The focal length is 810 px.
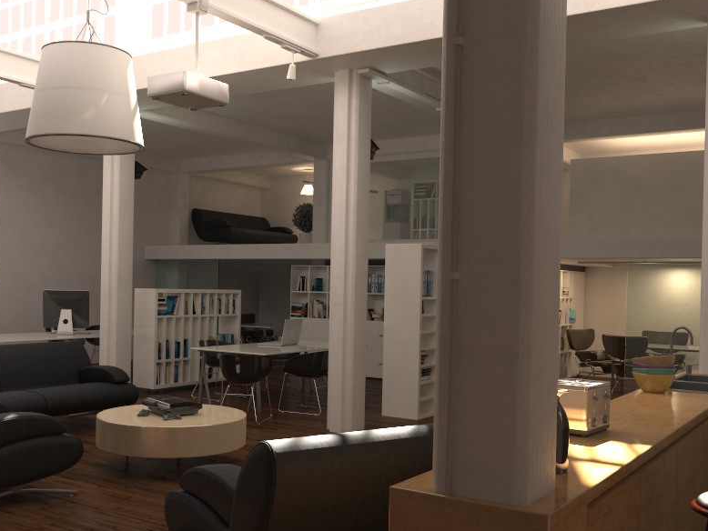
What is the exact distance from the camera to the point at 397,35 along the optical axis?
32.7ft

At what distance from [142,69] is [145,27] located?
71 centimetres

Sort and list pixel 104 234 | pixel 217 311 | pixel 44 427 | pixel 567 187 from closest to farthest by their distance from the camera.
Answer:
pixel 44 427
pixel 104 234
pixel 217 311
pixel 567 187

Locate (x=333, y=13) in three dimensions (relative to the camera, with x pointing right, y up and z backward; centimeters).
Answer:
(-30, 365, -1181)

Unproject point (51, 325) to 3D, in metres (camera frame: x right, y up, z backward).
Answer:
(-6.02, -1.18, -15.80)

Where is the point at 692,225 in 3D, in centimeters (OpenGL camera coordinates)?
(630, 73, -1532)

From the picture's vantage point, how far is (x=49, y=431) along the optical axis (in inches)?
281

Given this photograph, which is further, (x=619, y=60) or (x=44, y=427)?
(x=619, y=60)

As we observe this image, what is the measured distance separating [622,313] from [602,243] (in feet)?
16.8

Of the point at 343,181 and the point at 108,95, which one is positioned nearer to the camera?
the point at 108,95

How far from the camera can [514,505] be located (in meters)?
3.14

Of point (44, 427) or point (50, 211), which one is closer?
point (44, 427)

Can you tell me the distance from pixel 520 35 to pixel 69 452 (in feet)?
19.1

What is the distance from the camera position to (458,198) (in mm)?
3316

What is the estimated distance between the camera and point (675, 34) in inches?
416

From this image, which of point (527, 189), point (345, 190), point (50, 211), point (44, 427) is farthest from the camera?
point (50, 211)

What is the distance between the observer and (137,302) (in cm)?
1446

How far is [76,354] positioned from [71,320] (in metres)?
4.42

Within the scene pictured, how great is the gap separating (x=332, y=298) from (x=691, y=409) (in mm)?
5917

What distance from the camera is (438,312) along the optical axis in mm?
3367

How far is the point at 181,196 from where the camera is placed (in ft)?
71.0

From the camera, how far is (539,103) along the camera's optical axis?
3.21m

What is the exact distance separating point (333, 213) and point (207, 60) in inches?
114
